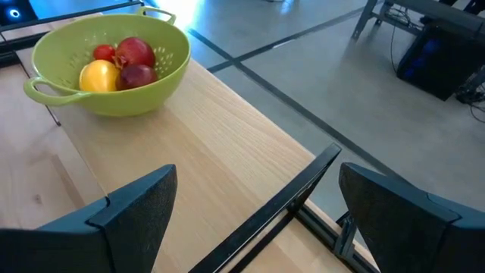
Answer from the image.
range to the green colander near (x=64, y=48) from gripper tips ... 28.5 cm
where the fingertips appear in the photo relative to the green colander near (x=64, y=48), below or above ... Below
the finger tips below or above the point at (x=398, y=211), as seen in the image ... Above
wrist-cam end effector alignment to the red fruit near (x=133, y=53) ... Left by 13.6 cm, then up by 4.5 cm
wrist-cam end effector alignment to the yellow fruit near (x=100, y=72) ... Left by 16.5 cm, then up by 2.6 cm
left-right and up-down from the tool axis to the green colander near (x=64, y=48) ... Left by 20.6 cm, then up by 5.1 cm
